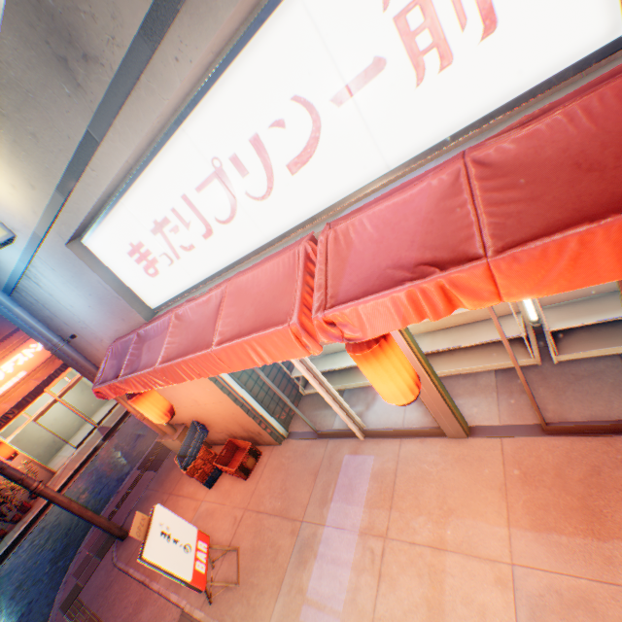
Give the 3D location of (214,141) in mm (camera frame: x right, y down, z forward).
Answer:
(-947, -1660, 3045)

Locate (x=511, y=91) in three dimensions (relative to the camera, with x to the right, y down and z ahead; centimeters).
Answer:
(135, -147, 209)

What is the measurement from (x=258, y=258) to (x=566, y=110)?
3.03 meters

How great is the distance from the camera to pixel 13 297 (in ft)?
21.8

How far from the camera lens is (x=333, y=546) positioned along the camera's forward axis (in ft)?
14.8

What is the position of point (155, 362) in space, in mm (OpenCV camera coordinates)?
(-2142, 718, 4297)

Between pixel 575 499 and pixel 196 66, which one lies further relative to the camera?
pixel 575 499

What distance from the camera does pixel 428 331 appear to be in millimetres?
5777

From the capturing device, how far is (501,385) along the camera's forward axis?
4852 millimetres

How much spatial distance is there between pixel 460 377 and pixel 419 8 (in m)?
4.99

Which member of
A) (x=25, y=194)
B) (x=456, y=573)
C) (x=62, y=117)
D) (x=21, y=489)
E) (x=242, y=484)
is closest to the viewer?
(x=62, y=117)

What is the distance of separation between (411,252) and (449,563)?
3.71 meters

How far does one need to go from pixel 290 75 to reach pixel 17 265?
20.2 ft

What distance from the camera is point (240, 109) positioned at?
109 inches

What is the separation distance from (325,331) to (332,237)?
84 centimetres

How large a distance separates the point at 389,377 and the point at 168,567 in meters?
4.26

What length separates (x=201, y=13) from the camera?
2209 millimetres

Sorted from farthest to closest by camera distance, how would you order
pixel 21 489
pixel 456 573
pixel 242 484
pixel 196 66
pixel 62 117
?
pixel 21 489 > pixel 242 484 > pixel 456 573 > pixel 62 117 > pixel 196 66

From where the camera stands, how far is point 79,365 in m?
7.12

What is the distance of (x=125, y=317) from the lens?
18.0ft

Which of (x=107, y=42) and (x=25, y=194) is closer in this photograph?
(x=107, y=42)

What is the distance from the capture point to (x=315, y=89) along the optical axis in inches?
97.3
